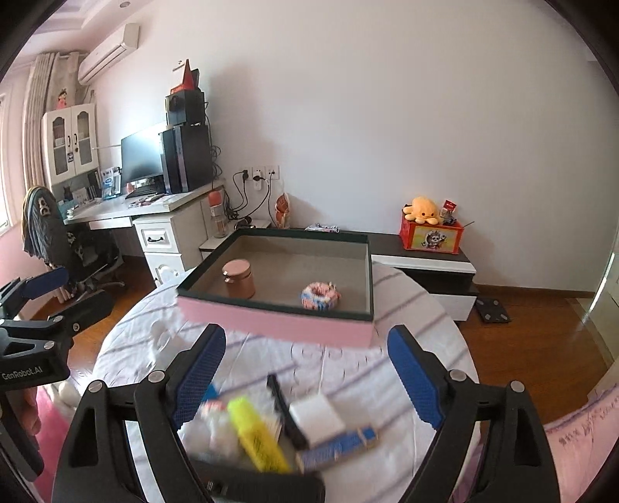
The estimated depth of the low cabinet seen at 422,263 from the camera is 42 inches.
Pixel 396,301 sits 14 inches from the camera.
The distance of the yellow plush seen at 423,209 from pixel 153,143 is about 67 inches.
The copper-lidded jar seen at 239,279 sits 14 inches from the camera.
